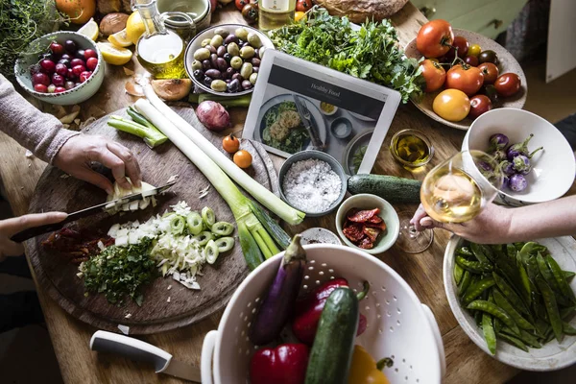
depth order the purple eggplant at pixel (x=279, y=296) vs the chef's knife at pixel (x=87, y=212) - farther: chef's knife
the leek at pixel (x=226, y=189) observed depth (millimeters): 903
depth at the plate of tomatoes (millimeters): 969
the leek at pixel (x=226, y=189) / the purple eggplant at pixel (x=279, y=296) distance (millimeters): 296
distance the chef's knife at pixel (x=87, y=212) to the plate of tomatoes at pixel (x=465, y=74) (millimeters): 720
